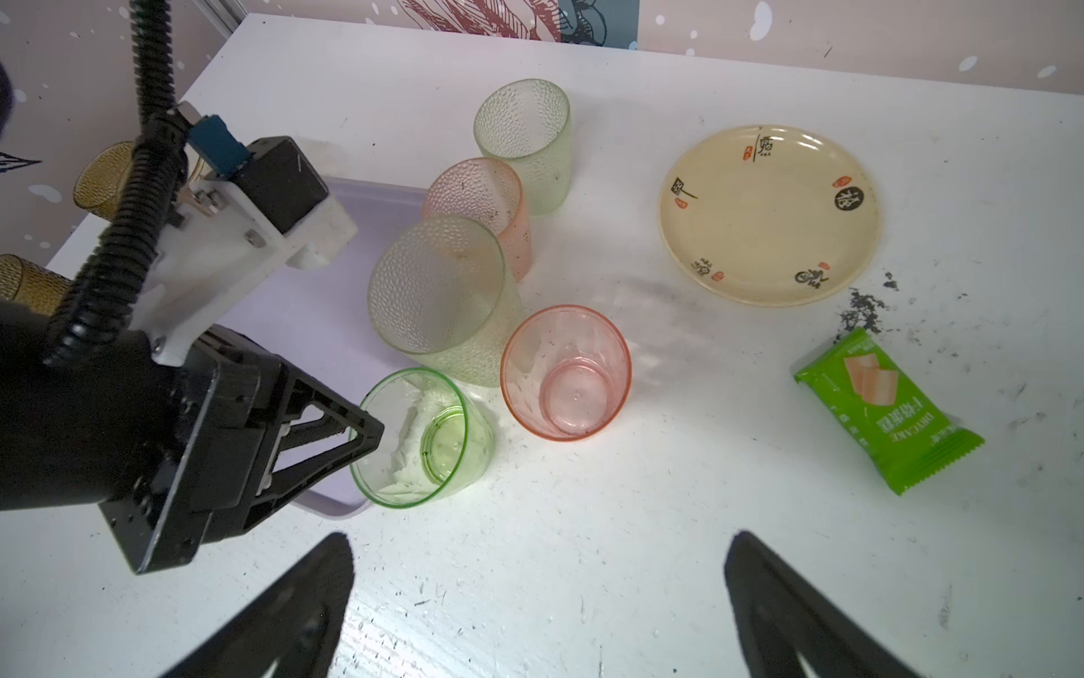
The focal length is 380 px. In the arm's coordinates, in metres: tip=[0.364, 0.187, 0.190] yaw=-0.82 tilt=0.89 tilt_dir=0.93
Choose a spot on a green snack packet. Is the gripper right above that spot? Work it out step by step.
Green snack packet: at (886, 413)
Where the gripper would land: (592, 523)
Gap right in the picture: about 0.179 m
Gap up in the picture: about 0.056 m
Picture right, in the arm's axes = (cos(yaw), sin(yaw)) = (cos(-0.82), sin(-0.82)) = (0.682, -0.731)
Picture up, in the arm's axes = (-sin(yaw), cos(yaw)) = (0.731, 0.682)
Move = gap right * picture right + gap up * picture up = 0.179 * (0.682, -0.731) + 0.056 * (0.731, 0.682) = (0.163, -0.093) m
New position = tip + move = (0.364, 0.187) + (0.163, -0.093) = (0.527, 0.094) m
Distance to move = sqrt(0.163^2 + (-0.093)^2) = 0.188 m
Lined up (within 0.02 m)? 0.188 >= 0.02, so no
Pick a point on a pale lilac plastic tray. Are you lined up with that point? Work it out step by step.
Pale lilac plastic tray: at (348, 361)
Where the gripper would land: (592, 523)
Gap right in the picture: about -0.204 m
Gap up in the picture: about 0.119 m
Picture right, in the arm's axes = (cos(yaw), sin(yaw)) = (cos(-0.82), sin(-0.82)) = (0.682, -0.731)
Picture up, in the arm's axes = (-sin(yaw), cos(yaw)) = (0.731, 0.682)
Move = gap right * picture right + gap up * picture up = -0.204 * (0.682, -0.731) + 0.119 * (0.731, 0.682) = (-0.052, 0.230) m
New position = tip + move = (0.364, 0.187) + (-0.052, 0.230) = (0.312, 0.417) m
Distance to move = sqrt((-0.052)^2 + 0.230^2) = 0.236 m
Lined up (within 0.02 m)? 0.236 >= 0.02, so no
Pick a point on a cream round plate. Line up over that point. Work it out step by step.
Cream round plate: at (769, 215)
Where the gripper would land: (592, 523)
Gap right in the picture: about 0.151 m
Gap up in the picture: about 0.205 m
Picture right, in the arm's axes = (cos(yaw), sin(yaw)) = (cos(-0.82), sin(-0.82)) = (0.682, -0.731)
Picture up, in the arm's axes = (-sin(yaw), cos(yaw)) = (0.731, 0.682)
Move = gap right * picture right + gap up * picture up = 0.151 * (0.682, -0.731) + 0.205 * (0.731, 0.682) = (0.253, 0.029) m
New position = tip + move = (0.364, 0.187) + (0.253, 0.029) = (0.617, 0.216) m
Distance to move = sqrt(0.253^2 + 0.029^2) = 0.255 m
Lined up already (within 0.02 m)? 0.255 >= 0.02, so no
